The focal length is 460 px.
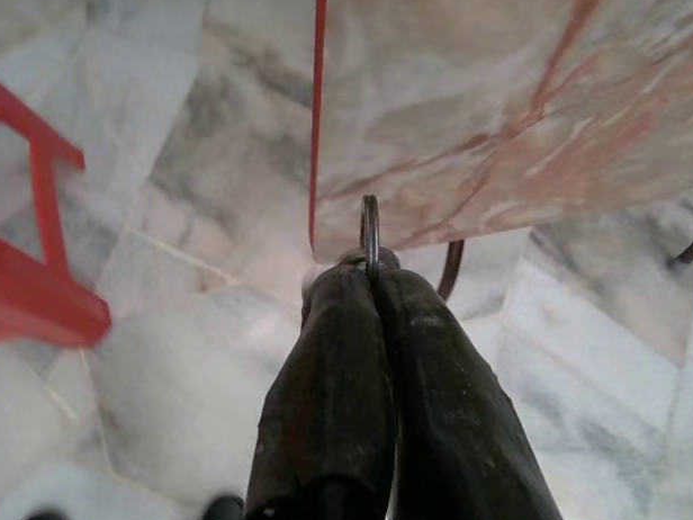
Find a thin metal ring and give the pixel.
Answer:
(371, 224)

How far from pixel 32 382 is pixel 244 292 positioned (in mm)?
315

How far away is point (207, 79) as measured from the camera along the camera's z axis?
0.824 meters

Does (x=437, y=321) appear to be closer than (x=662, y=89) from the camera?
Yes

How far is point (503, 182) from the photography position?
369 mm

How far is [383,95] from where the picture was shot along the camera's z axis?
0.230 metres

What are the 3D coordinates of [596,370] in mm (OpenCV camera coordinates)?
(406, 180, 730)

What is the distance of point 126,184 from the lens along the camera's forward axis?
740 millimetres

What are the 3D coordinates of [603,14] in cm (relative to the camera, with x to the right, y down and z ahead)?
(12.1, -11.6, 21.1)

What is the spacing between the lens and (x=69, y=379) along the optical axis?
0.632 m

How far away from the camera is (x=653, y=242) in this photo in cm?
82.6

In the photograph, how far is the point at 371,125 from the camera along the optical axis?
0.827ft

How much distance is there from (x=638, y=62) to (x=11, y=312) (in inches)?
23.59

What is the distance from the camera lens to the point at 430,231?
1.430 ft

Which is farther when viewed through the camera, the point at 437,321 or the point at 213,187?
the point at 213,187

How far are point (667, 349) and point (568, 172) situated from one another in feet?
1.863

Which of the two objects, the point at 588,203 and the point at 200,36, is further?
the point at 200,36

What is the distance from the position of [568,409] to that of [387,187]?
0.568m
